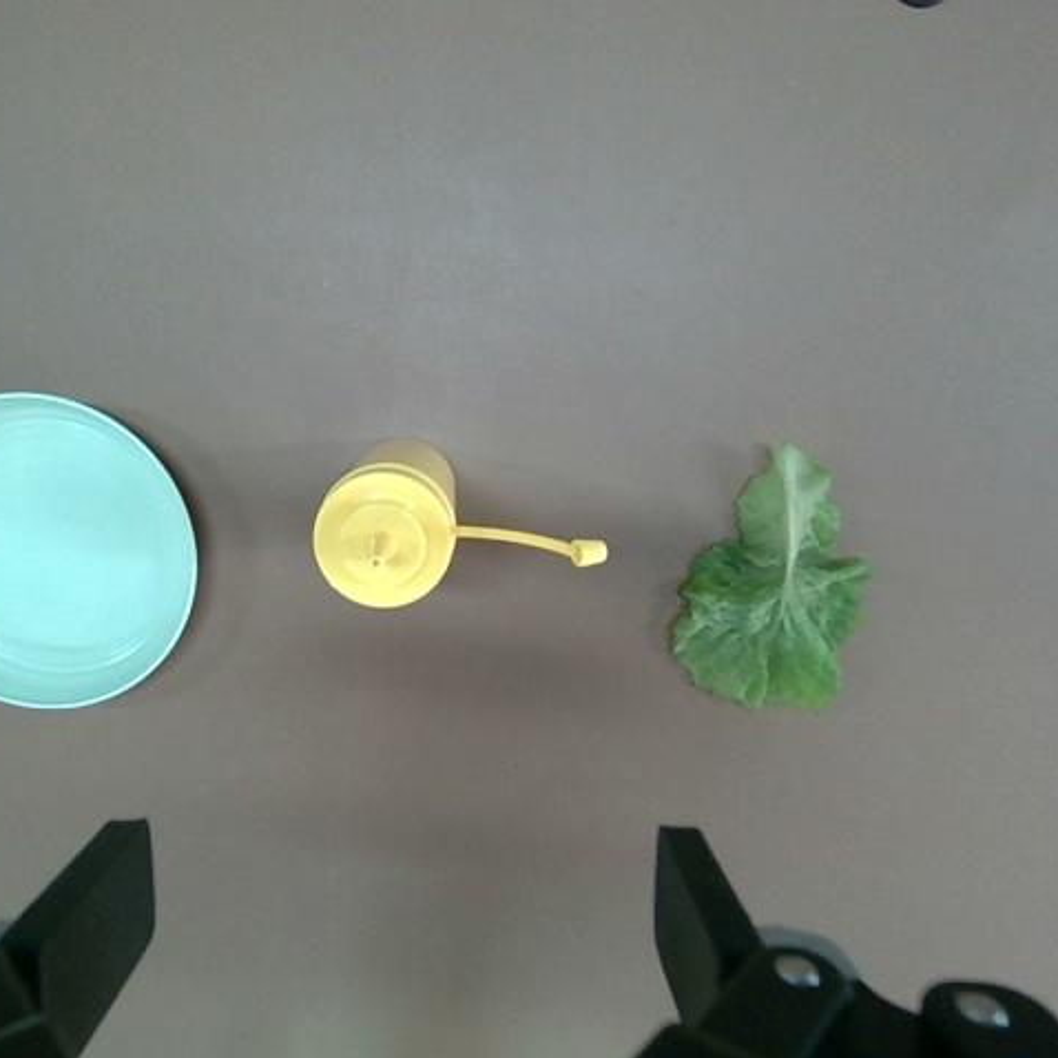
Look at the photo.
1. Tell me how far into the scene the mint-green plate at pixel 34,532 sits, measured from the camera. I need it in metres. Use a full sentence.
From the lens, the mint-green plate at pixel 34,532 is about 0.539 metres away.
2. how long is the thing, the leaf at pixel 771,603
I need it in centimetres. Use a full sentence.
The object referred to as the leaf at pixel 771,603 is roughly 16.1 centimetres long.
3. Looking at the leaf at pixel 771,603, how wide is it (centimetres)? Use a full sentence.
Edge to edge, the leaf at pixel 771,603 spans 10.6 centimetres.
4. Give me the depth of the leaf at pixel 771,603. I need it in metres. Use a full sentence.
The leaf at pixel 771,603 lies at roughly 0.528 metres from the camera.
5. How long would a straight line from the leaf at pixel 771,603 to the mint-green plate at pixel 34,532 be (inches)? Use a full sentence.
A straight line from the leaf at pixel 771,603 to the mint-green plate at pixel 34,532 would be 18.2 inches long.
